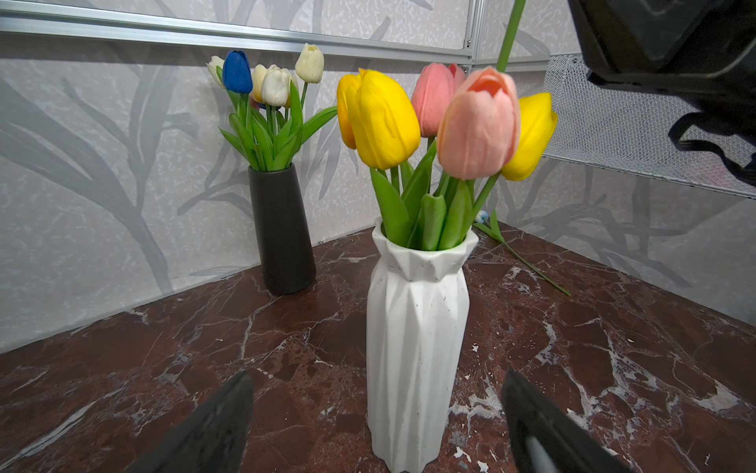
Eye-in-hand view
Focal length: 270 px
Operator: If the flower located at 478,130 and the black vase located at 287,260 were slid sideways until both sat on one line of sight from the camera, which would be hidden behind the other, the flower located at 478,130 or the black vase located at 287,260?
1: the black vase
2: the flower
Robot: 1
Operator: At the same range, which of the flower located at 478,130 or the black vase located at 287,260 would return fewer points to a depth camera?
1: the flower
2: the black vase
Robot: 1
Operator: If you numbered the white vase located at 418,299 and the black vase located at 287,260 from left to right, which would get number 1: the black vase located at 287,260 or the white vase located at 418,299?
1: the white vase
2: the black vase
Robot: 2
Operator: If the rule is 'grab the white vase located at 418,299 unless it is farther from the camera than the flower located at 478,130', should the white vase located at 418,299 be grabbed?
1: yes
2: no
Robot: 2
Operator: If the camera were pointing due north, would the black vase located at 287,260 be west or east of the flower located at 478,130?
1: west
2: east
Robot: 1
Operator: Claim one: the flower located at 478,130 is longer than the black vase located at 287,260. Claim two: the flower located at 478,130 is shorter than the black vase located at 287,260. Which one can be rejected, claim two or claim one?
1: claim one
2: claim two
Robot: 1
